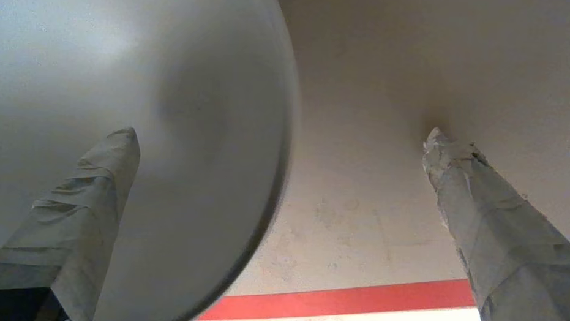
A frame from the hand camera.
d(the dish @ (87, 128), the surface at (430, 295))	132 mm.
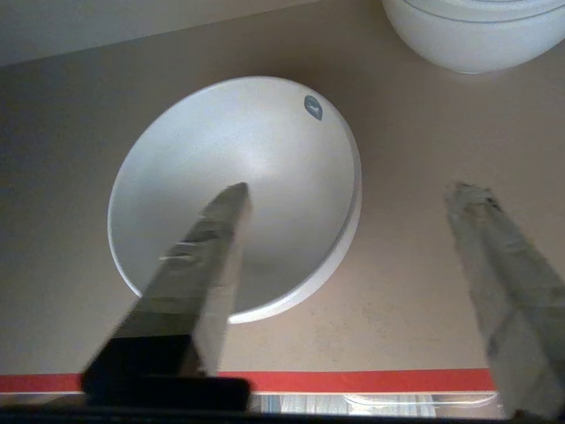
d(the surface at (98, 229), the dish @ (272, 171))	137 mm.
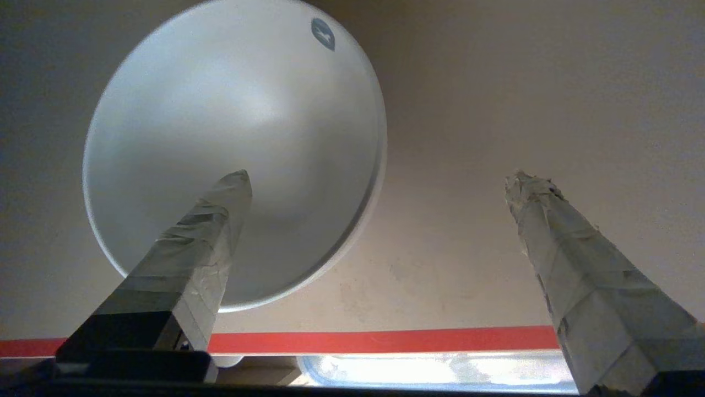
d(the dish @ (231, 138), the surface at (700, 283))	207 mm.
